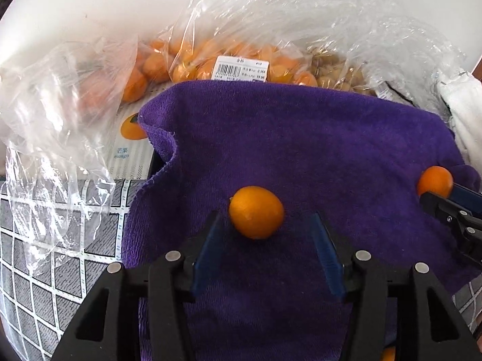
**Question:** To grasp the small orange seen at 256,212, what opening width is needed? Use centimeters. A rough figure will do. Just the number.
**Answer:** 3

**Question:** Which one is farther, camera-wise: the small orange seen at 256,212 or the purple towel seen at 305,137?
**Answer:** purple towel

